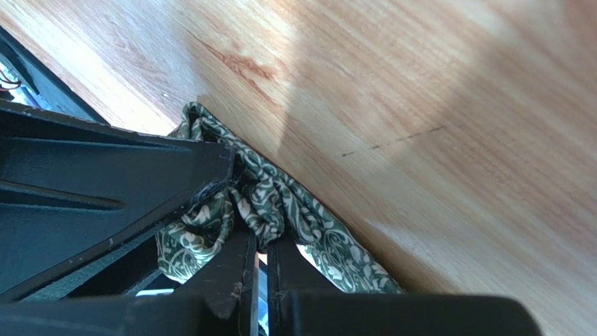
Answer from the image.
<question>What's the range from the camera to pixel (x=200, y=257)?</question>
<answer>The depth is 11.9 cm.</answer>
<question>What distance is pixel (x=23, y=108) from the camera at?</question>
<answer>10.9 cm from the camera.</answer>
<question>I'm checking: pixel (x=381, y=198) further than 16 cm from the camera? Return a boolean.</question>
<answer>false</answer>
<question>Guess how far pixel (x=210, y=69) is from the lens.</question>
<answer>It's roughly 10.9 cm from the lens.</answer>
